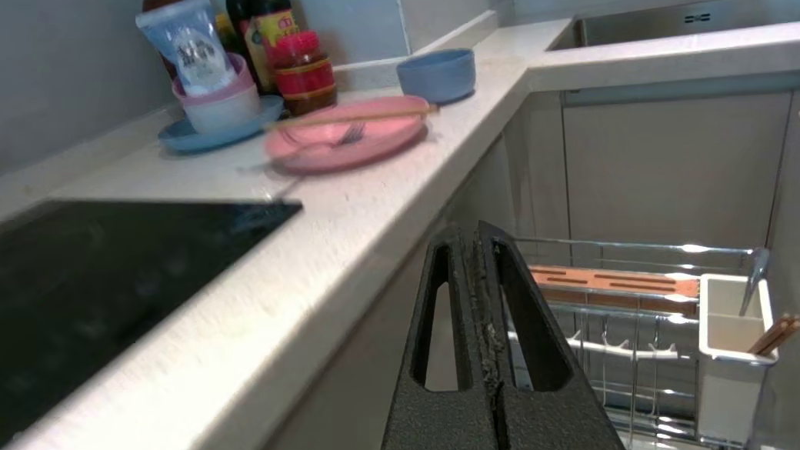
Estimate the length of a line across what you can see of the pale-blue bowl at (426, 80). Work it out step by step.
Physical span ≈ 10.3 cm
Edge pixels: (401, 85), (474, 71)
Span in pixels = √((474 − 401)² + (85 − 71)²) = 74 px
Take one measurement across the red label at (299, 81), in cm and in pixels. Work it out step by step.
Physical span ≈ 8.8 cm
Edge pixels: (277, 86), (333, 75)
Span in pixels = √((333 − 277)² + (86 − 75)²) = 57 px
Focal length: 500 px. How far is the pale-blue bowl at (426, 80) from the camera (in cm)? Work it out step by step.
Distance from the camera = focal length × physical span / span in pixels = 500 × 10.3 / 74 = 69.6 cm
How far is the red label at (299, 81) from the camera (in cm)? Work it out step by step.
Distance from the camera = focal length × physical span / span in pixels = 500 × 8.8 / 57 = 77.2 cm
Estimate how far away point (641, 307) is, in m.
0.705
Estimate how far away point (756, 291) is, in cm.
63.8
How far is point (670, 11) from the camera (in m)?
1.067
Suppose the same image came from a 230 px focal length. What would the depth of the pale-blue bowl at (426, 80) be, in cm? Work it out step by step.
Distance from the camera = focal length × physical span / span in pixels = 230 × 10.3 / 74 = 32.0 cm
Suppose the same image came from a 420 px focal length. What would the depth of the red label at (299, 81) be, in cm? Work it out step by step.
Distance from the camera = focal length × physical span / span in pixels = 420 × 8.8 / 57 = 64.8 cm
